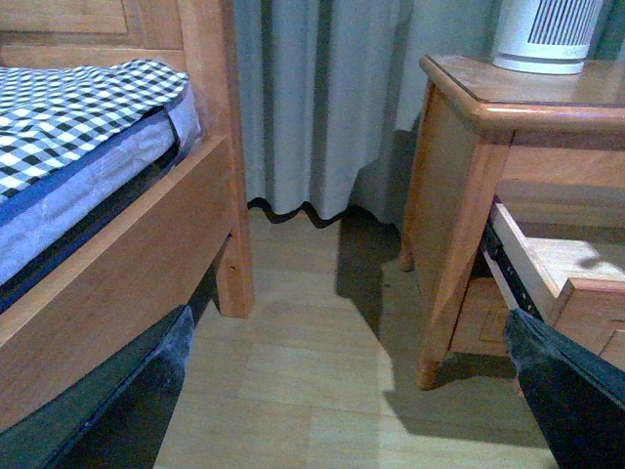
I'd like the distance from the camera to point [296, 125].
=> Around 1011 millimetres.
Is the separation between point [310, 438] and the camera under 1000 millimetres?
=> Yes.
Say the depth of point [502, 160].
=> Around 448 millimetres.
How far is point [502, 160] to point [341, 188]?
=> Around 686 millimetres.
Which of these two is further from the camera: point [553, 145], point [341, 188]?
=> Point [341, 188].
Tell me the distance from the viewpoint to point [418, 221].
=> Around 756 millimetres.
the depth at point [437, 402]?
=> Around 658 millimetres.
